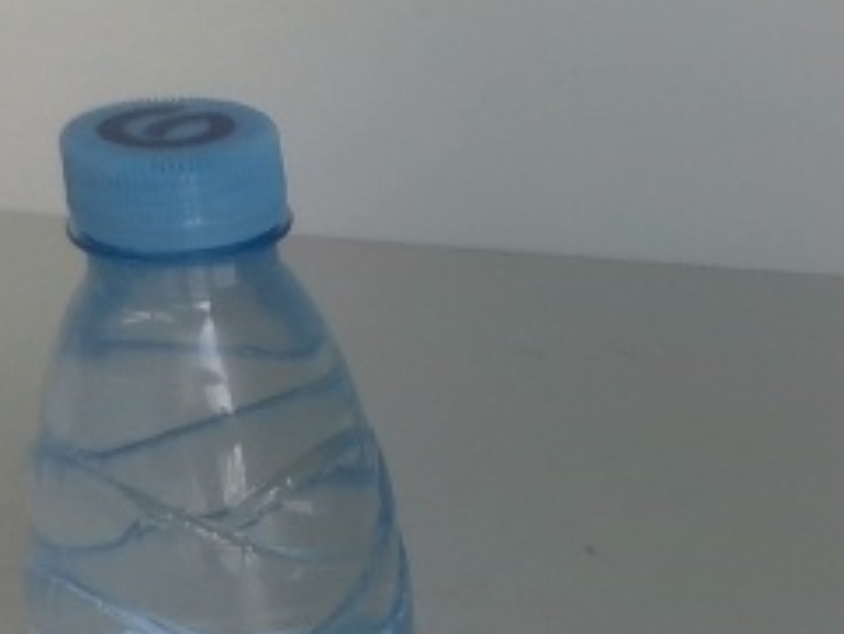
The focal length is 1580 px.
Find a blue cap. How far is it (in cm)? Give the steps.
Position in the image: (173, 180)
Edge pixels: (69, 189), (281, 162)
Span in pixels = sqrt((281 - 69)^2 + (189 - 162)^2) = 214 px
Real span ≈ 2.9 cm
Distance from the camera = focal length * real span / span in pixels = 1580 * 2.9 / 214 = 21.4 cm
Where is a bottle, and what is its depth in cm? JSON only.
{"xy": [215, 576], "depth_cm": 24.3}
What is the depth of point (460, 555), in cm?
45.0
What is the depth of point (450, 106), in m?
0.614
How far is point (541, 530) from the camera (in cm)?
46.4
